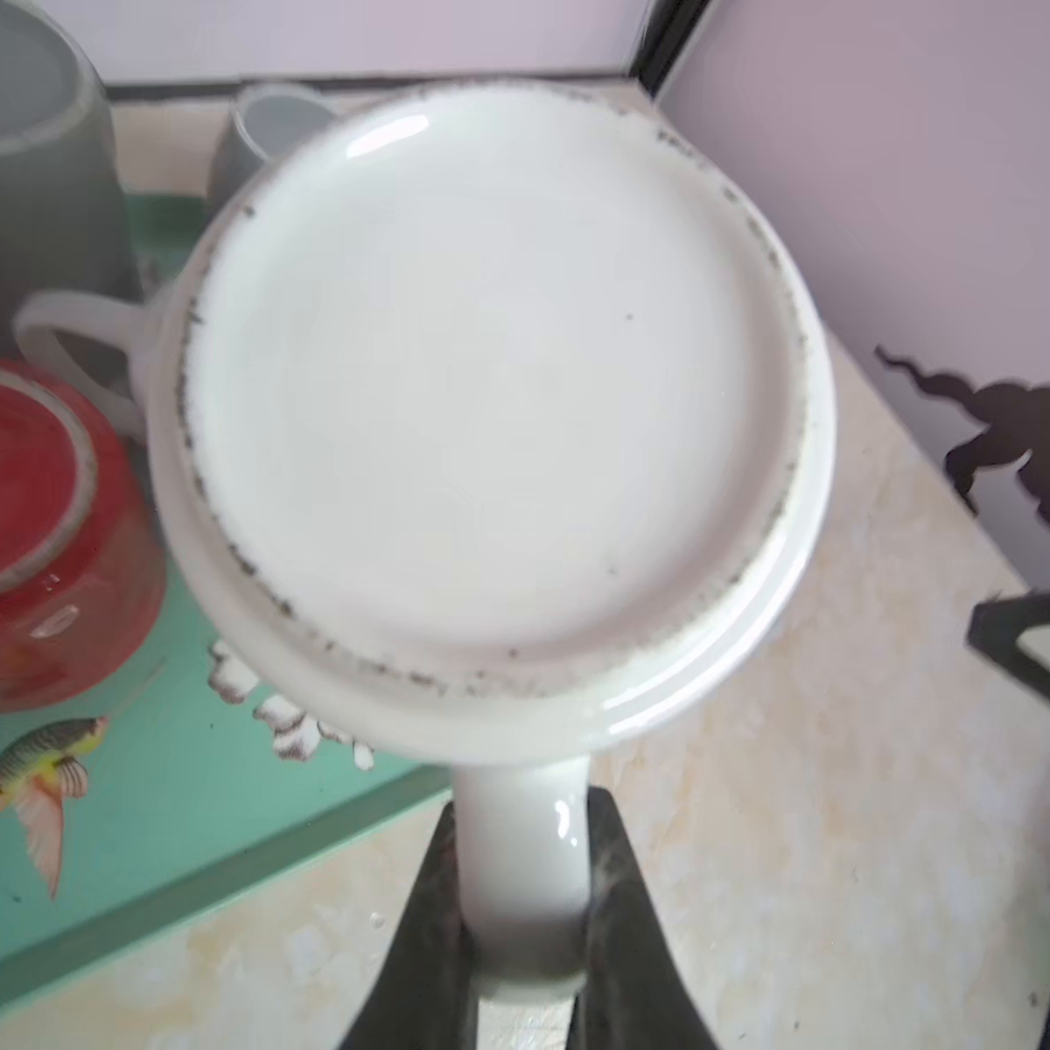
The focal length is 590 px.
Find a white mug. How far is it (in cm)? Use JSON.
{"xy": [481, 406], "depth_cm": 6.6}
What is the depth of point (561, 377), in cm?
6.7
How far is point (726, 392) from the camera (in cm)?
6.7
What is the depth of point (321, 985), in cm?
21.9
